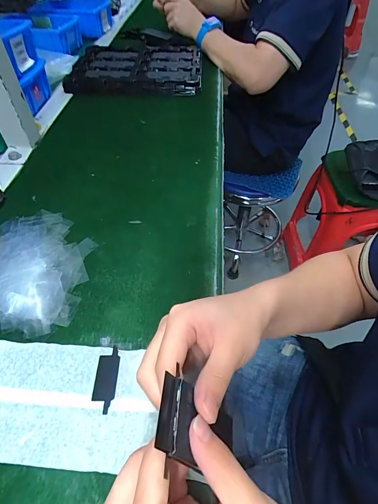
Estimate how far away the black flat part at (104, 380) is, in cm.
26.0
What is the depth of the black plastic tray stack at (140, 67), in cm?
64.4
